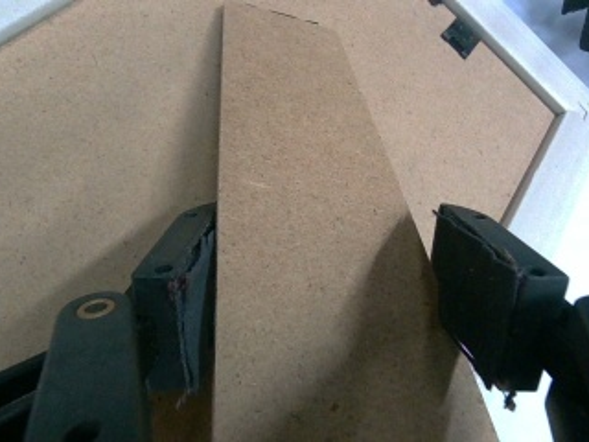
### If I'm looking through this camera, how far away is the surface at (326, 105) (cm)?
It's 10.4 cm away.

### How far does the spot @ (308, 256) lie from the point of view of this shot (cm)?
I'd estimate 8.2 cm.

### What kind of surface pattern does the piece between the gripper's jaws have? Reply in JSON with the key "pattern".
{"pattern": "speckled"}

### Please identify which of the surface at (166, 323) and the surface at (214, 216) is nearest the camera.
The surface at (166, 323).

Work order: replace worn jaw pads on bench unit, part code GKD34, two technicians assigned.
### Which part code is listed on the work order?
GKD34

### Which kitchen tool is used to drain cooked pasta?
A colander

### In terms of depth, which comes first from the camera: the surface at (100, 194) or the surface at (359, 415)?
Should be the surface at (359, 415).

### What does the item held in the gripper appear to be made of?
It appears to be made of pressed wood fibre, such as hardboard or MDF.

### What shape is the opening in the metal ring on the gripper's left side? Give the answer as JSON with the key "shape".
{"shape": "round"}

